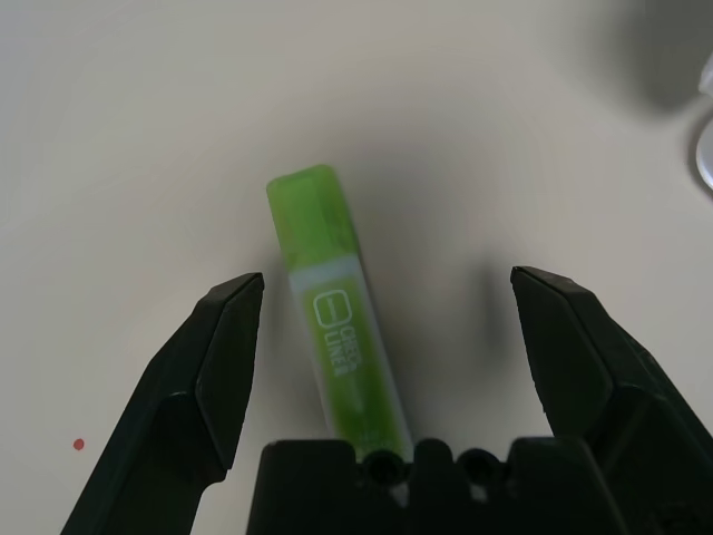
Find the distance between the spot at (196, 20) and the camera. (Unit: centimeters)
The spot at (196, 20) sits about 18.0 cm away.

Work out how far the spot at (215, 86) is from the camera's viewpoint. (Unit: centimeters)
Estimated at 17.5 cm.

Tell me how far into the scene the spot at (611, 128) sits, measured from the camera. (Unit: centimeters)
15.2 cm, roughly.

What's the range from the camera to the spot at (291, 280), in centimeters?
I'd estimate 16.0 cm.

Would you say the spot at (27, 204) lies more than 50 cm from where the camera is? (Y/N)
N

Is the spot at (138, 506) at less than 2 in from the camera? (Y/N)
N

